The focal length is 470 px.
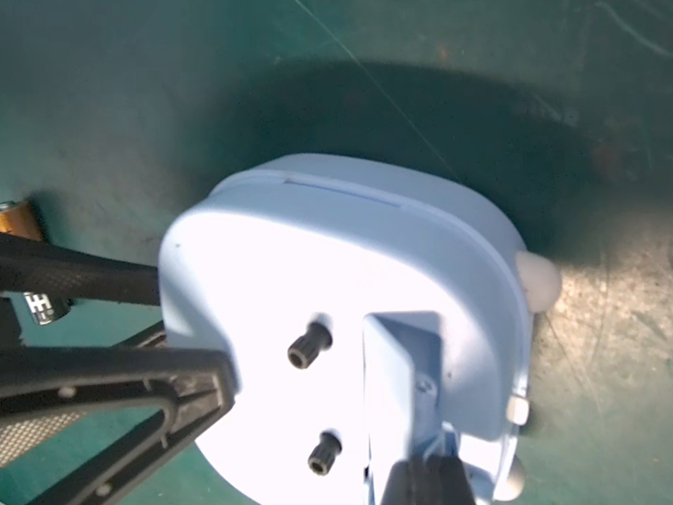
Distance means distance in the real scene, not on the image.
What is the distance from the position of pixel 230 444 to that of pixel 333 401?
4.2 centimetres

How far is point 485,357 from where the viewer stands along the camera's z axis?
0.288 feet

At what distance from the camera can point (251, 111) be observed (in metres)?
0.141

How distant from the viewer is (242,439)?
0.437 ft

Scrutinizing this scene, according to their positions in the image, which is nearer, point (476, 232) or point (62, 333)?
point (476, 232)

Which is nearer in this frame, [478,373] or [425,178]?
[478,373]

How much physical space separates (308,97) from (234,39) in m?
0.026

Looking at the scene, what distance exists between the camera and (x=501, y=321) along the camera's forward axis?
0.092 m

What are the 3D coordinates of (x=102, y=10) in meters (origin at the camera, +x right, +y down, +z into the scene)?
(-0.070, -0.070, 0.154)

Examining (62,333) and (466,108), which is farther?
(62,333)

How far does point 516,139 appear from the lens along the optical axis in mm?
106

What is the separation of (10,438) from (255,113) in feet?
0.311

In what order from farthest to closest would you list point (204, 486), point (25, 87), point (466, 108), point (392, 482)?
point (204, 486), point (25, 87), point (466, 108), point (392, 482)

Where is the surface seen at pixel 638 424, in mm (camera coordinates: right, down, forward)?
(81, 43, 119)

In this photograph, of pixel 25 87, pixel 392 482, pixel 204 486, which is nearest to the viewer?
pixel 392 482

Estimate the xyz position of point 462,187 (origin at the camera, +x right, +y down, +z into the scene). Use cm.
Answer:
(3.2, -1.5, 11.4)

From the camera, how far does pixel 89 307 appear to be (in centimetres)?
22.4

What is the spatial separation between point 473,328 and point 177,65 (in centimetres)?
11.5

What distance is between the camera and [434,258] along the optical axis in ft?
0.294

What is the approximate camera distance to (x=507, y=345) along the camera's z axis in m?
0.092

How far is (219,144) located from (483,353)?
0.102 meters

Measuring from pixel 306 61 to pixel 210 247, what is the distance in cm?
5.2

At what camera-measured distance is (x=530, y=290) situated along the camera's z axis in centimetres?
10.4
